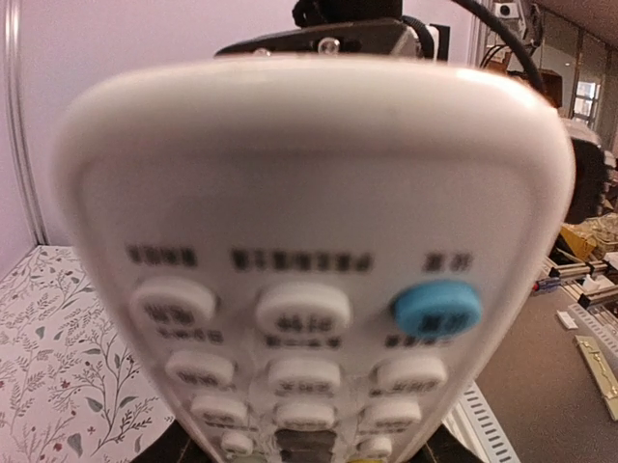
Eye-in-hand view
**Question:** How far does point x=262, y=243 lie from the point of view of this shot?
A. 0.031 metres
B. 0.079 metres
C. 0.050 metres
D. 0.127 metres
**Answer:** A

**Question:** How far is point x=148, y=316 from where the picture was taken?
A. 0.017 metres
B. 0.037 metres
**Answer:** B

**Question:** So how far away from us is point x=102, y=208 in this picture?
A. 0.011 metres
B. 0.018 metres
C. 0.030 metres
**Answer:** C

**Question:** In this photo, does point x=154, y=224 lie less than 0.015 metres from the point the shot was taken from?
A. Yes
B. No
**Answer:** B

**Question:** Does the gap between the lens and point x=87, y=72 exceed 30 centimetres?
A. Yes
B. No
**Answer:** A

